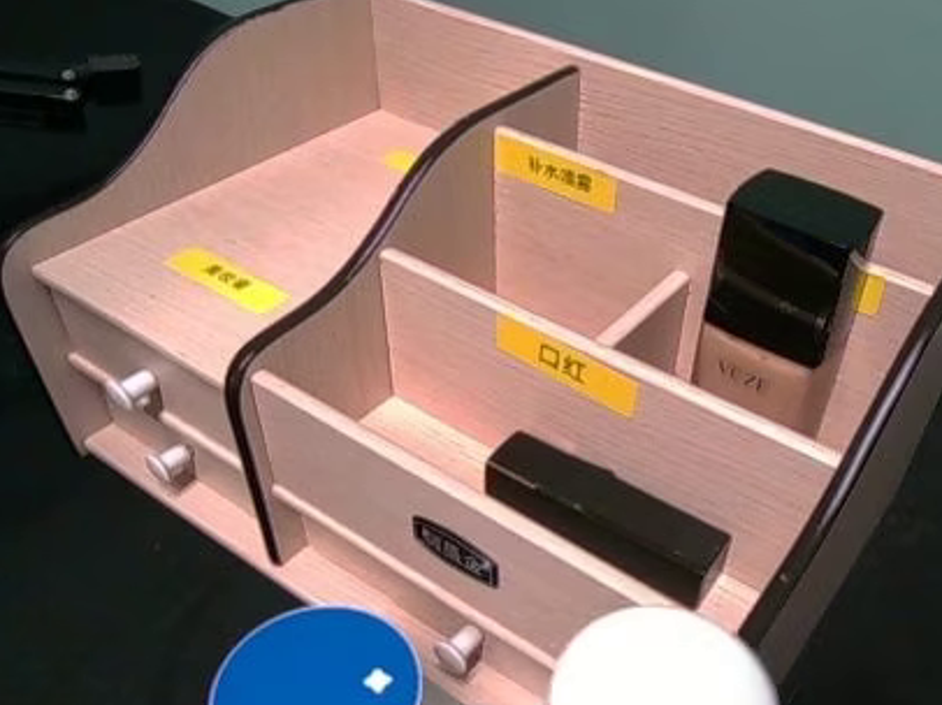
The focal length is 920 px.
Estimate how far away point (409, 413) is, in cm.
32.5
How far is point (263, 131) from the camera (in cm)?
36.7
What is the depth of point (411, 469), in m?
0.244
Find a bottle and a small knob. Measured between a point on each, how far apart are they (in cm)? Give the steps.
Bottle: pixel (792, 240), depth ≈ 24.0 cm
Small knob: pixel (133, 393), depth ≈ 30.0 cm
Offset in the image plane ≈ 20.7 cm
Depth offset = 30.0 - 24.0 = 6.0 cm
Straight-line distance = sqrt(offset in the image plane^2 + depth offset^2) = sqrt(20.7^2 + 6.0^2) = 21.6 cm
